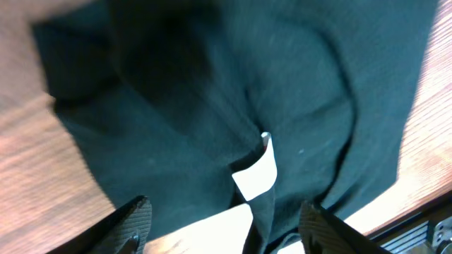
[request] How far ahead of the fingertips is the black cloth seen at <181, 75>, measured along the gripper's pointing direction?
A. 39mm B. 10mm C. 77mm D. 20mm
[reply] C. 77mm
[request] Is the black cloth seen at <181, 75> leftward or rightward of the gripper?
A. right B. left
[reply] B. left
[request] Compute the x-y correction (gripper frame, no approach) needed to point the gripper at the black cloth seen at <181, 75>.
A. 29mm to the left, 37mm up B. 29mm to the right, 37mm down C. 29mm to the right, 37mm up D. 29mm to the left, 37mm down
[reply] A. 29mm to the left, 37mm up
